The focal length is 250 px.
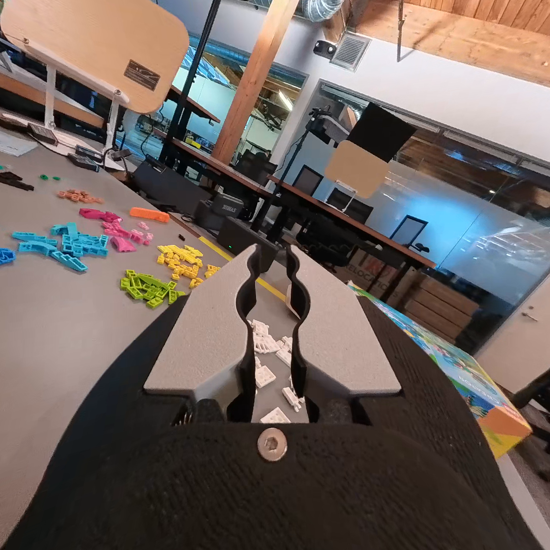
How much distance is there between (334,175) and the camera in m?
1.553

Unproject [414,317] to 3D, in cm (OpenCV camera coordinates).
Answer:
(195.7, 58.5, 354.2)

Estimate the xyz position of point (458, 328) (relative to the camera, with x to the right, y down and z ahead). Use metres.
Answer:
(2.422, 0.695, 3.340)

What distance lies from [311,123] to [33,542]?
186.2cm

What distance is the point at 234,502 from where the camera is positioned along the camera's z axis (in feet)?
0.143

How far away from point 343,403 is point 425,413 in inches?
0.74

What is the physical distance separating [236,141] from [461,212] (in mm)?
2937

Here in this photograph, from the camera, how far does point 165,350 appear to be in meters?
0.075

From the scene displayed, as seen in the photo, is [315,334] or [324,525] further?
[315,334]

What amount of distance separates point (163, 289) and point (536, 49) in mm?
4439

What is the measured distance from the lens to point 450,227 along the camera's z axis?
324.3cm

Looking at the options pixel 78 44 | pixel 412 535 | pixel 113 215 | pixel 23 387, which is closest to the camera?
pixel 412 535

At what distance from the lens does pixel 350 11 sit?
3.286m

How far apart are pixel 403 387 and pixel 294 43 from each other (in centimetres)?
500.9

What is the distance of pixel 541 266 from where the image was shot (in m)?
2.931

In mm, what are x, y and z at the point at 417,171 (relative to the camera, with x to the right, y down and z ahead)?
(1909, -1392, 3341)

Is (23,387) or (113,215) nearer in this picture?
(23,387)

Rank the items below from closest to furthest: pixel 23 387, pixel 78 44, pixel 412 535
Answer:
pixel 412 535 → pixel 23 387 → pixel 78 44

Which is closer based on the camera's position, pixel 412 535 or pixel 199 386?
pixel 412 535

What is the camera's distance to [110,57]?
556 mm

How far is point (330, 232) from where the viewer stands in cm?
244.7

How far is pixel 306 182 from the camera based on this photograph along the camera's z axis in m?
2.604
